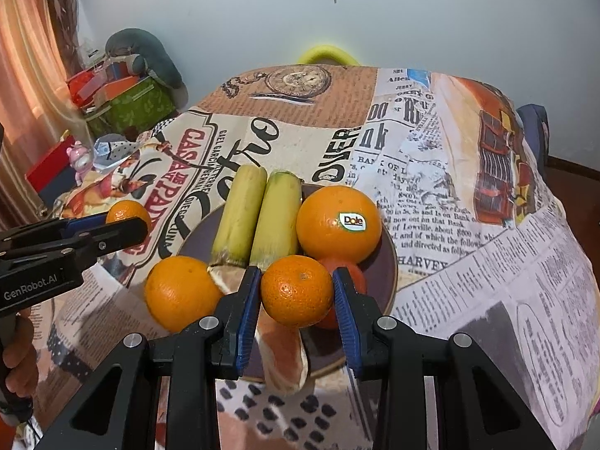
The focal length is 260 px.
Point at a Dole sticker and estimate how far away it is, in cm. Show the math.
Position in the image: (351, 221)
Opposite edges: (339, 222), (365, 222)
Apparent size = 365 - 339 = 26 px
True size: about 1.9 cm
Distance = focal length * true size / apparent size = 260 * 1.9 / 26 = 19.0 cm
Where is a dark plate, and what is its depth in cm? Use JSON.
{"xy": [326, 356], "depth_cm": 14.9}
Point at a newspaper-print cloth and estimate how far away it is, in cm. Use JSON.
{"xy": [494, 266], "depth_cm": 17.7}
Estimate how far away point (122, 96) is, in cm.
106.2
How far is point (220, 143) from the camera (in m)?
0.39
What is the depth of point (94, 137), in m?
1.22
